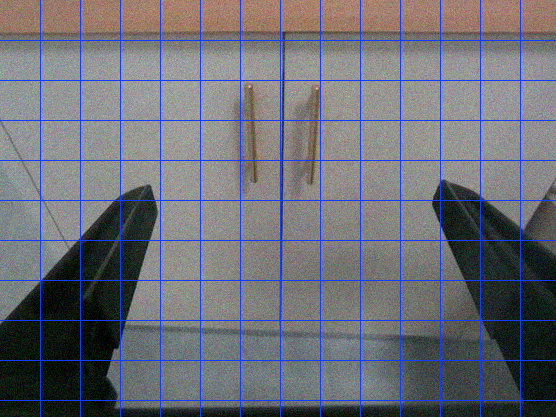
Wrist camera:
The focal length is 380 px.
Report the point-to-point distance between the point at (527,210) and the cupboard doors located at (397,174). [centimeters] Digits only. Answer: 21.8
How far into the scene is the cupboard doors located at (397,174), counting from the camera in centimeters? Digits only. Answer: 53.3
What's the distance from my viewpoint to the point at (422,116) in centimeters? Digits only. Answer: 47.1
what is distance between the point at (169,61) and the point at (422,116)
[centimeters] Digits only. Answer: 31.6
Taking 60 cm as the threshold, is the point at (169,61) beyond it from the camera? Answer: no
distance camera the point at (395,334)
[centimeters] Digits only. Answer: 81.3
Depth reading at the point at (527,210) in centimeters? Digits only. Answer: 56.7
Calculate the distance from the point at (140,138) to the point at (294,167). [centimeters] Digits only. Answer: 21.8
